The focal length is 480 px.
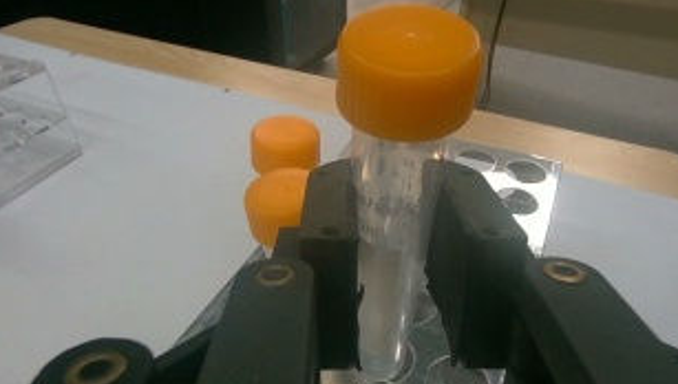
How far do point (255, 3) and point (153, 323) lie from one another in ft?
4.814

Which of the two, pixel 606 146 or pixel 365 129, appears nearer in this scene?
pixel 365 129

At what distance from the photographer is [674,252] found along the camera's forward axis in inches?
11.11

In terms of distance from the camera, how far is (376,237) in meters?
0.083

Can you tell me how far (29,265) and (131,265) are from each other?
0.059m

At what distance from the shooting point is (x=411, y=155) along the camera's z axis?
0.068m

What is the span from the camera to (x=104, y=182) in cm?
34.3

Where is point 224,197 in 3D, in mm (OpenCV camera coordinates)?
(-77, 4, 328)

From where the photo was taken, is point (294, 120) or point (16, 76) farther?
point (16, 76)

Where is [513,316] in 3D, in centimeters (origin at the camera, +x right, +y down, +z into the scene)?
(2.9, 2.0, 7.7)

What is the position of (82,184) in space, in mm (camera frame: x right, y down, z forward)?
(-179, -5, 342)

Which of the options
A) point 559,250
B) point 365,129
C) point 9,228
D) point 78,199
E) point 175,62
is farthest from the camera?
point 175,62

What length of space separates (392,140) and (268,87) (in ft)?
1.503

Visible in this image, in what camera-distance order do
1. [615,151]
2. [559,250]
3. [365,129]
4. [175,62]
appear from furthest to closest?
1. [175,62]
2. [615,151]
3. [559,250]
4. [365,129]

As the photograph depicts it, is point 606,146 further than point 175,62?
No

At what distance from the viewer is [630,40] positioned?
1.265 metres

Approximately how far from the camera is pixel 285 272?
7.3 centimetres

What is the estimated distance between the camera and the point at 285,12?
1.669 meters

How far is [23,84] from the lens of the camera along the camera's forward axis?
34.8 centimetres

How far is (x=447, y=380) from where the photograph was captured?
0.459 ft

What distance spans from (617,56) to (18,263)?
145.8cm

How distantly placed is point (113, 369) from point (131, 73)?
478mm
